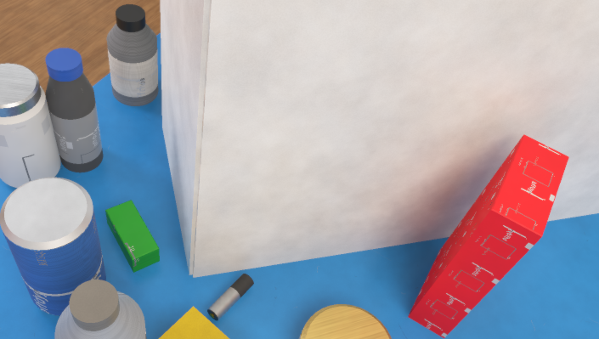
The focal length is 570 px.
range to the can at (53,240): 410 millimeters
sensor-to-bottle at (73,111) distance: 527 millimeters
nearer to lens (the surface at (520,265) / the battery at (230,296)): The battery at (230,296)
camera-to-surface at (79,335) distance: 368 millimeters
